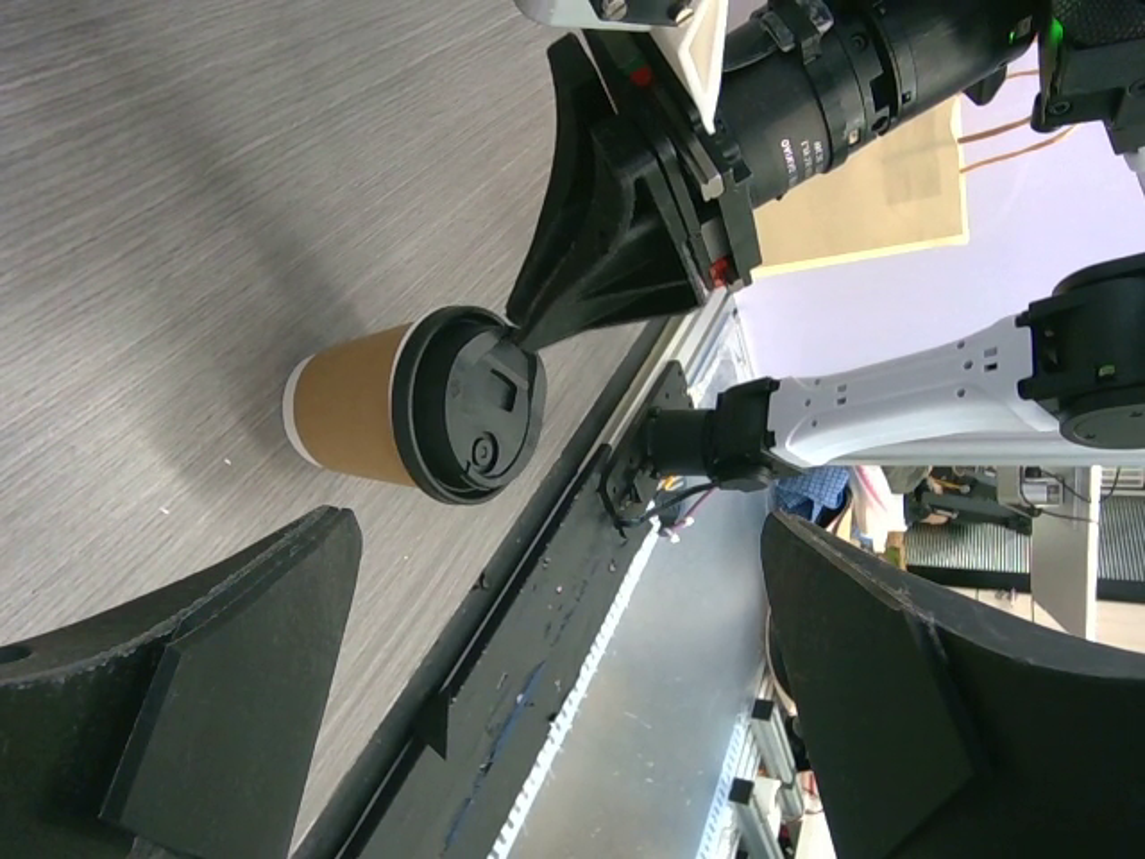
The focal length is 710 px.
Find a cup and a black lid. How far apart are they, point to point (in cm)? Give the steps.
Cup: at (432, 403), depth ≈ 28.4 cm
Black lid: at (467, 398), depth ≈ 29.5 cm
Offset in the image plane ≈ 1.3 cm
Depth offset = 29.5 - 28.4 = 1.1 cm
Distance = √(offset in the image plane² + depth offset²) = √(1.3² + 1.1²) = 1.7 cm
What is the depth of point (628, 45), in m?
0.211
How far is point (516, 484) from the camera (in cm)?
50.3
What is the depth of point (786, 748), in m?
0.952
